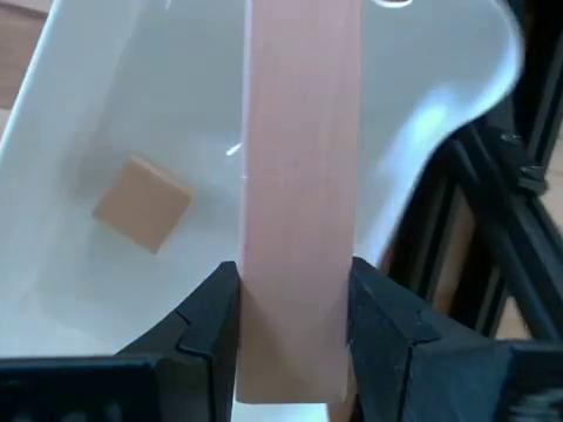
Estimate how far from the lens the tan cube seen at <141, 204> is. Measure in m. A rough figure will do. about 0.16 m
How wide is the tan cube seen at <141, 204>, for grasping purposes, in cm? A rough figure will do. about 3 cm
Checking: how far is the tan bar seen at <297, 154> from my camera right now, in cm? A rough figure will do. about 10 cm
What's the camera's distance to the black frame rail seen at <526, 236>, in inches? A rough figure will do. about 6 in
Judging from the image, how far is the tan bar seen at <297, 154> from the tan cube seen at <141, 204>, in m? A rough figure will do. about 0.09 m
